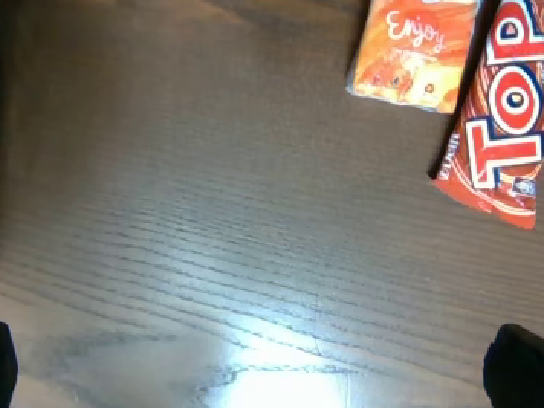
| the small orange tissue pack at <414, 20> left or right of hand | Right. |
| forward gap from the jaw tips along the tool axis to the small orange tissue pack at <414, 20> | 164mm. |
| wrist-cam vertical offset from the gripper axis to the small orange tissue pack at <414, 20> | Up: 37mm. |
